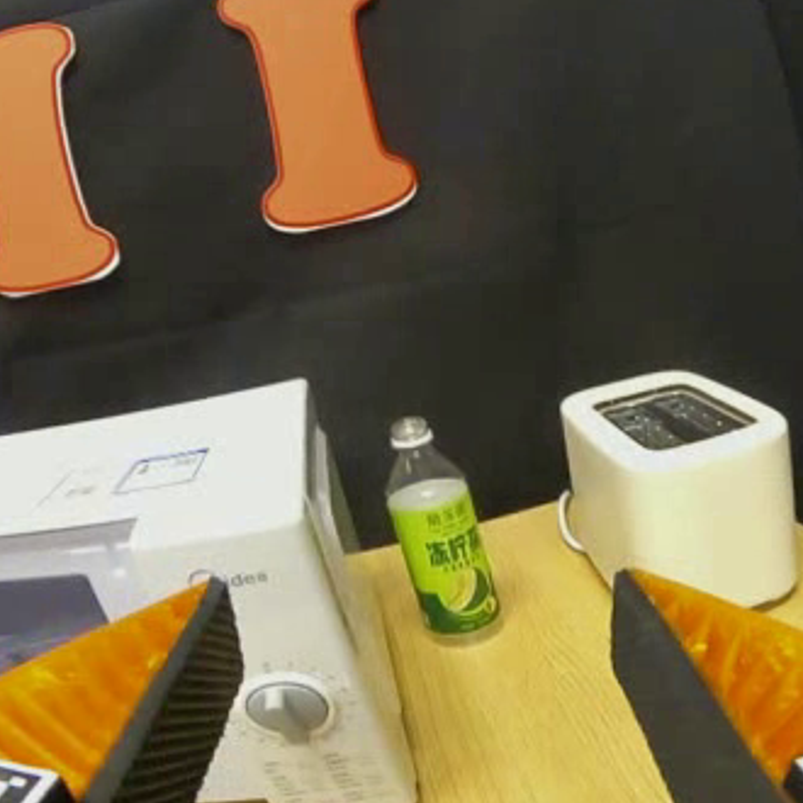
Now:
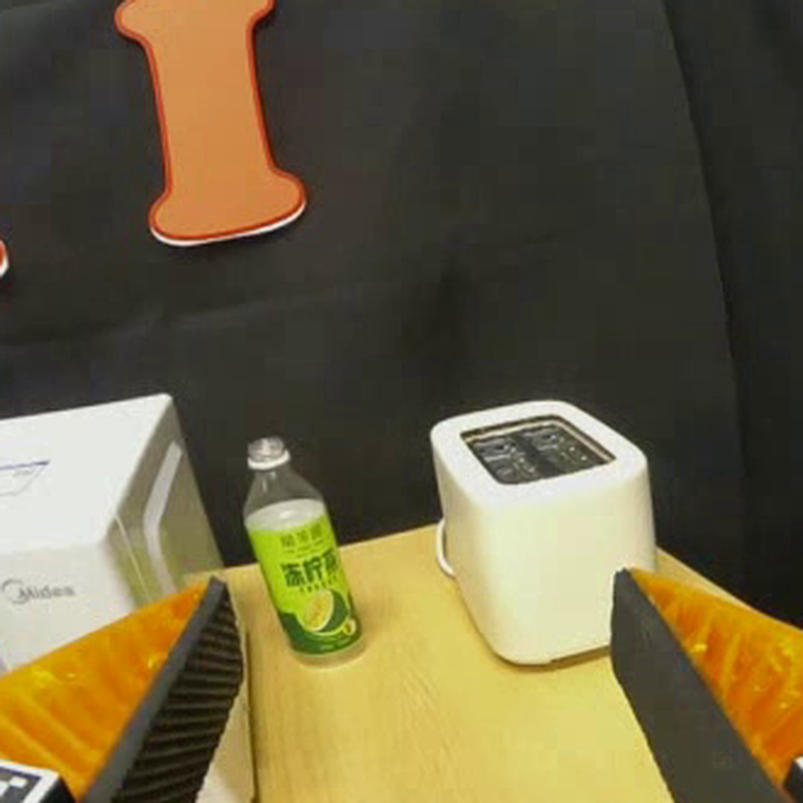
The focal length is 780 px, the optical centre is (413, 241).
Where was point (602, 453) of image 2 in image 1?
[739, 418]
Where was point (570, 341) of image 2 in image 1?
[688, 312]
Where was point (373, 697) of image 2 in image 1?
[520, 673]
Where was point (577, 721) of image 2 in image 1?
hidden
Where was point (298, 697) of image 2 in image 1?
[442, 677]
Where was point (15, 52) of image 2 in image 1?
[117, 45]
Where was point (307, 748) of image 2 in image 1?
[460, 728]
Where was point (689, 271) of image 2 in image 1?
[791, 244]
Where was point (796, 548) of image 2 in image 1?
out of view
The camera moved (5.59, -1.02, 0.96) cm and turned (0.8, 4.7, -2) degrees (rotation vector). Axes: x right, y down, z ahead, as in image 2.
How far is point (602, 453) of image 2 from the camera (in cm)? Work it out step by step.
Same point in image 1: (739, 418)
Lens distortion: too large to triangulate
Depth by eye ≈ 53.0 cm
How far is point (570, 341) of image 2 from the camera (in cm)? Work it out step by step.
Same point in image 1: (688, 312)
Lens distortion: too large to triangulate
Depth by eye ≈ 90.1 cm
